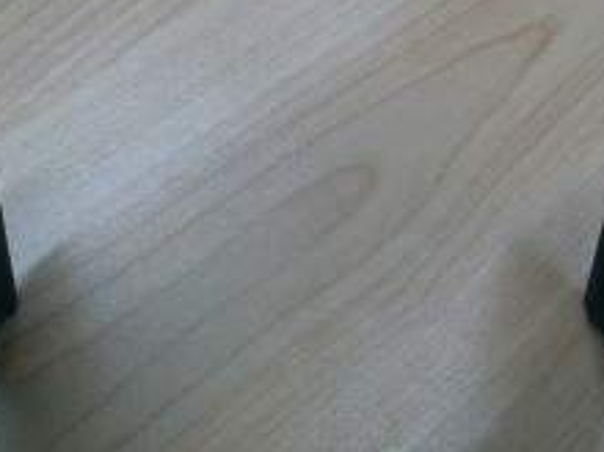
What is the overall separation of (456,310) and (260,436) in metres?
0.038

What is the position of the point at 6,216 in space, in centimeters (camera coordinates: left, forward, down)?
(5.1, 10.0, -0.2)

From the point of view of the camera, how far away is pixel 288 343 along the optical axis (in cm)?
9.6

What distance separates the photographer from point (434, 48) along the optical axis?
0.389ft

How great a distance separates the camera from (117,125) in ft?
0.352

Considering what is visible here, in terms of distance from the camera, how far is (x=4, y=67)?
0.109 meters

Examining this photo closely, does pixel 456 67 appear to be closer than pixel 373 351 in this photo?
No

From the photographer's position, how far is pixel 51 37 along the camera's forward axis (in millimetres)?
113

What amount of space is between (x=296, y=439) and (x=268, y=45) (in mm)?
72

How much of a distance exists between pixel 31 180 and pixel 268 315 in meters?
0.048

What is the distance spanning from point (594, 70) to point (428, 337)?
6.4cm

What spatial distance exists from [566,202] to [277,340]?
57 millimetres

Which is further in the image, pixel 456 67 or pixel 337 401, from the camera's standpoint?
pixel 456 67

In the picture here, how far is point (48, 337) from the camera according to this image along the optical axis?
3.68 inches

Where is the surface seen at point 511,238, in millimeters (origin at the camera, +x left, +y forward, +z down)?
(-36, 106, 2)

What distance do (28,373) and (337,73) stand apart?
0.076 m

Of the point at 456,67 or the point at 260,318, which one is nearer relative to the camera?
the point at 260,318

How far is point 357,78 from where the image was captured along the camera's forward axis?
0.377ft

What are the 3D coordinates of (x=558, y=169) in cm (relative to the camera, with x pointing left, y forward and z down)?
(-4.6, 11.1, -1.0)

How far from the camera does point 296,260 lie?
101 millimetres

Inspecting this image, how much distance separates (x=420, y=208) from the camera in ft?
0.350
